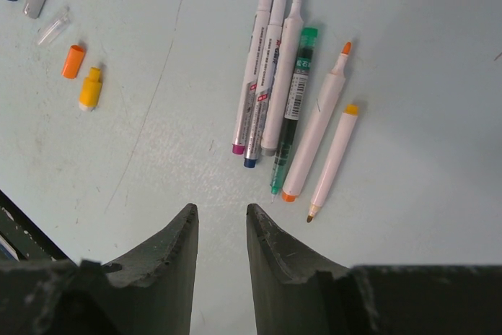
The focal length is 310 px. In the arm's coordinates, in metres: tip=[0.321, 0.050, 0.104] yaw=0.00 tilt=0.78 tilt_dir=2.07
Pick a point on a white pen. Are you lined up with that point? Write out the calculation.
White pen: at (350, 113)
Where the gripper would land if lowered straight down: (275, 173)
Error right in the image ≈ 0.049 m
Error up in the image ≈ 0.043 m
Image right, in the arm's axes = (cos(yaw), sin(yaw)) = (cos(0.00), sin(0.00)) = (1.000, 0.000)
Image up, in the arm's axes = (-sin(yaw), cos(yaw)) = (0.000, 1.000)
Move = error right × image right + error up × image up = 0.049 × (1.000, 0.000) + 0.043 × (0.000, 1.000) = (0.049, 0.043) m
Target = tip + move = (0.321, 0.050) + (0.049, 0.043) = (0.370, 0.093) m
Distance to move = √(0.049² + 0.043²) = 0.065 m
Lined up (within 0.02 m)? 0.065 ≥ 0.02, so no
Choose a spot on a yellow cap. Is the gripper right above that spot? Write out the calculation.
Yellow cap: at (91, 86)
Where the gripper would land if lowered straight down: (275, 173)
Error right in the image ≈ -0.171 m
Error up in the image ≈ 0.068 m
Image right, in the arm's axes = (cos(yaw), sin(yaw)) = (cos(0.00), sin(0.00)) = (1.000, 0.000)
Image up, in the arm's axes = (-sin(yaw), cos(yaw)) = (0.000, 1.000)
Move = error right × image right + error up × image up = -0.171 × (1.000, 0.000) + 0.068 × (0.000, 1.000) = (-0.171, 0.068) m
Target = tip + move = (0.321, 0.050) + (-0.171, 0.068) = (0.150, 0.118) m
Distance to move = √((-0.171)² + 0.068²) = 0.184 m
Lined up (within 0.02 m)? 0.184 ≥ 0.02, so no
